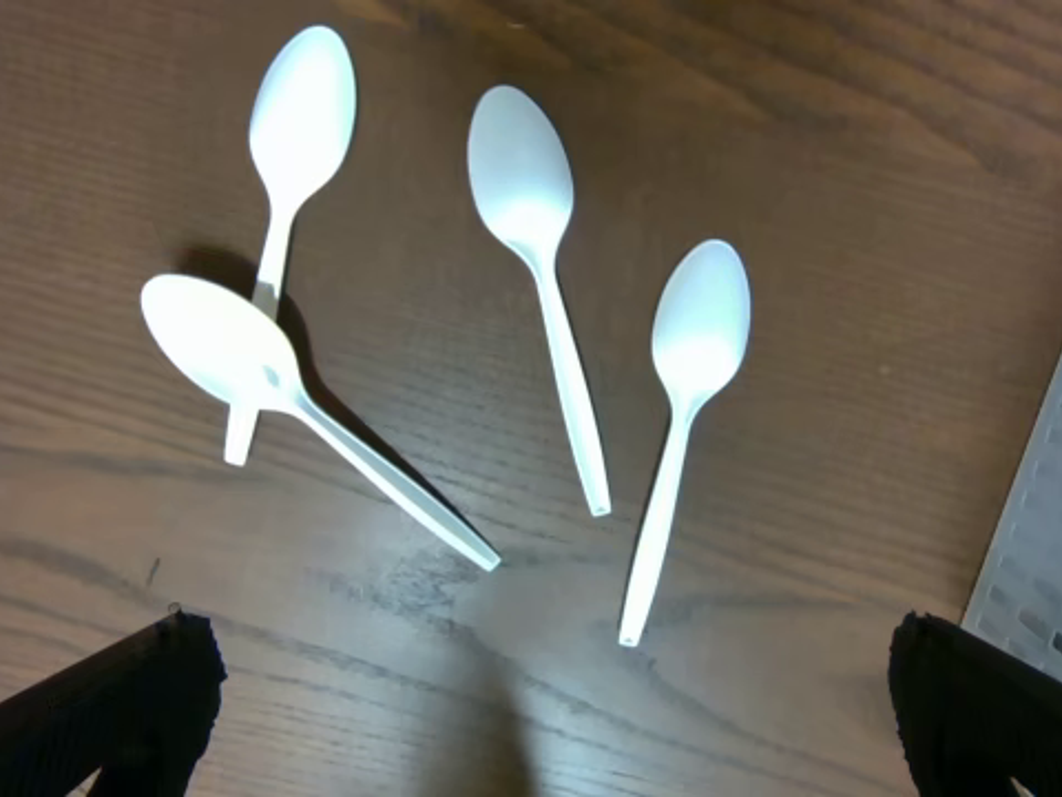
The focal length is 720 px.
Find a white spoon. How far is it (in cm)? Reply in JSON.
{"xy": [521, 173], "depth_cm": 26.6}
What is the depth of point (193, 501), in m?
0.29
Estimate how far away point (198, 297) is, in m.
0.26
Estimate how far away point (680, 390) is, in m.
0.28
